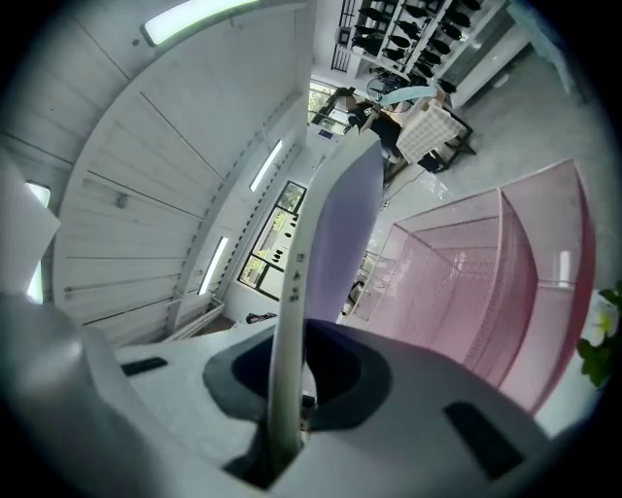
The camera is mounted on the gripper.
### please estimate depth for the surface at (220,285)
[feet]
About 12.9 feet

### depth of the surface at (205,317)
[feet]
About 9.5 feet

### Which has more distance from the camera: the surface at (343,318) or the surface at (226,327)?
The surface at (226,327)

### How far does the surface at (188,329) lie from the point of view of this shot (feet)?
About 7.3 feet

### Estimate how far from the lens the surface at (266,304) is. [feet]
About 13.7 feet

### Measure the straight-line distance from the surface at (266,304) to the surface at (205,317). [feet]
About 5.7 feet

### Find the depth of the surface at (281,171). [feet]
About 13.5 feet

